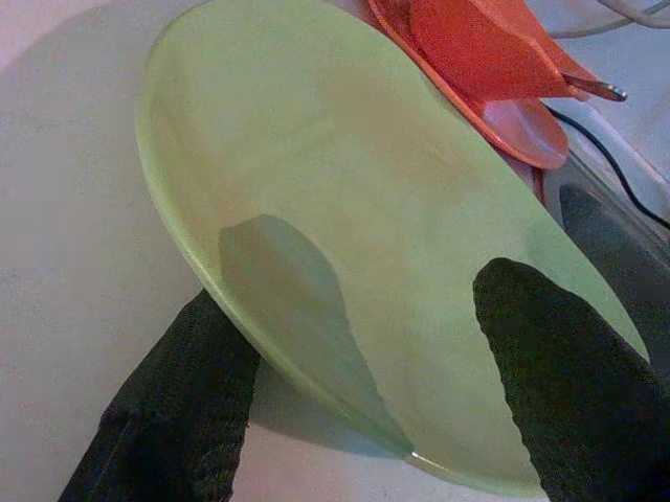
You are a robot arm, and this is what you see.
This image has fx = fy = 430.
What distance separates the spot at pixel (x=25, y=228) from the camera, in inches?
roughly 3.6 in
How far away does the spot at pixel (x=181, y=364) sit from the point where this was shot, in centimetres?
roughly 6.4 cm
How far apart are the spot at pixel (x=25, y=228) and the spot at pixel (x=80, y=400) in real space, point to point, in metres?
roughly 0.040 m
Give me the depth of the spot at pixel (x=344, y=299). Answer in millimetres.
roughly 126 mm
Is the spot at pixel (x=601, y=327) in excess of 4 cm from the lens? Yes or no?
yes
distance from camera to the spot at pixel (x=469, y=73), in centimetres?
roughly 27.8 cm
